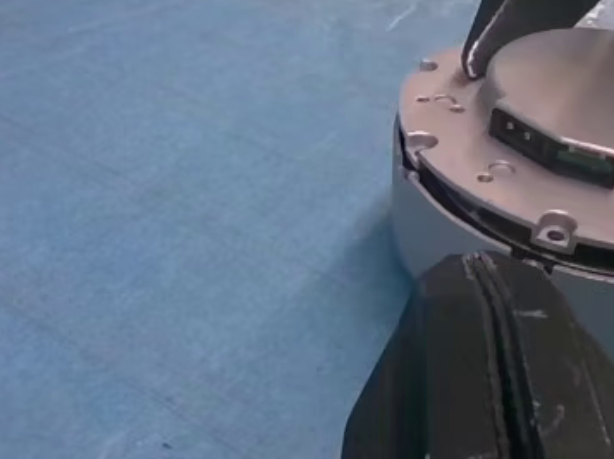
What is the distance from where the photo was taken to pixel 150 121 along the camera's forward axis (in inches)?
8.39

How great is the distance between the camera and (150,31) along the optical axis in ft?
0.844

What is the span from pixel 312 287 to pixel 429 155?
4.7 centimetres

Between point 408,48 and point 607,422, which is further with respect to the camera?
point 408,48

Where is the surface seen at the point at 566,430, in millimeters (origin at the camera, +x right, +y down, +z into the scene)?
(24, 19, 62)

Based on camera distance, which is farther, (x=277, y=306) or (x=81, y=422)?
(x=277, y=306)

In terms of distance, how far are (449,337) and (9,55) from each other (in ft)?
0.717

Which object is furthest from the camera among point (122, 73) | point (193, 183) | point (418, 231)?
point (122, 73)

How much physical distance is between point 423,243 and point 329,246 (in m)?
0.041

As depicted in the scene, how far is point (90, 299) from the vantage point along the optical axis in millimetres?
159

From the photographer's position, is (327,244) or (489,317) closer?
(489,317)

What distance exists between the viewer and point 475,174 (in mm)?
125

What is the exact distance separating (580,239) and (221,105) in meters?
0.137

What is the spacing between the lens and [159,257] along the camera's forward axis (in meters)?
0.169

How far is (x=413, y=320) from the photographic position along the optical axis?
77mm

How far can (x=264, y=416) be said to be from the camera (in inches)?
5.34

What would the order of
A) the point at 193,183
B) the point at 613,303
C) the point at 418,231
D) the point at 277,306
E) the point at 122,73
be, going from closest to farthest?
1. the point at 613,303
2. the point at 418,231
3. the point at 277,306
4. the point at 193,183
5. the point at 122,73

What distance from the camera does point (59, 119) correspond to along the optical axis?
214 millimetres

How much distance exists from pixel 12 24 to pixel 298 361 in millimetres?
185

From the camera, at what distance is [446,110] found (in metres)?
0.143

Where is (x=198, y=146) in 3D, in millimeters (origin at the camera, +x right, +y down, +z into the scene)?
(-31, -24, 203)

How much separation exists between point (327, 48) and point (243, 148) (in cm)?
6.9

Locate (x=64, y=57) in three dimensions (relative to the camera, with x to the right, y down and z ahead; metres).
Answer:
(-0.081, -0.058, 0.242)
